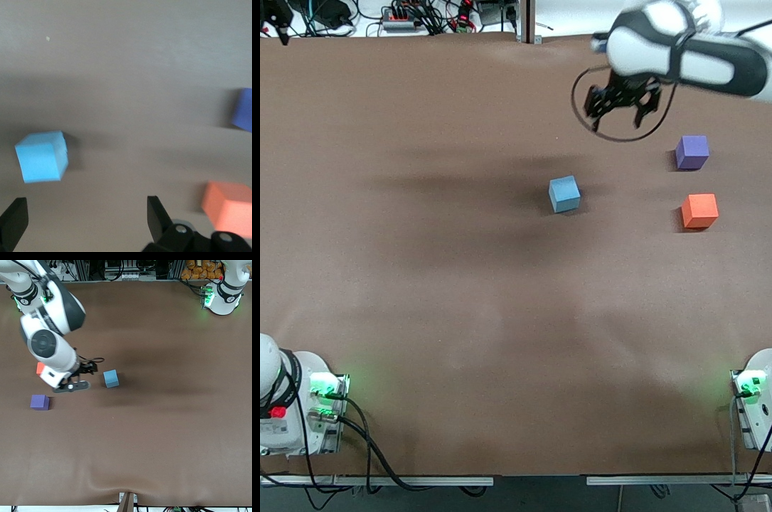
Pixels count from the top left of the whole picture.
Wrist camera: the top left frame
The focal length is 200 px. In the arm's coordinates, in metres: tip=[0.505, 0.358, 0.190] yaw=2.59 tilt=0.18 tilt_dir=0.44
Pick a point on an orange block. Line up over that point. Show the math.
Orange block: pixel (235, 208)
Spot straight below the gripper: (104, 132)
Error right in the picture ≈ 0.202 m
Error up in the picture ≈ -0.103 m
Picture right, in the arm's axes = (cos(yaw), sin(yaw)) = (cos(2.59), sin(2.59)) = (-0.852, 0.524)
Picture up, in the arm's axes = (-sin(yaw), cos(yaw)) = (-0.524, -0.852)
Move = error right · picture right + error up · picture up = 0.202 · (-0.852, 0.524) + (-0.103) · (-0.524, -0.852) = (-0.118, 0.194) m
Target = tip + move = (0.505, 0.358) + (-0.118, 0.194) = (0.387, 0.552) m
Length of the move = √((-0.118)² + 0.194²) = 0.227 m
Lined up to begin with (within 0.02 m)? 0.227 ≥ 0.02, so no
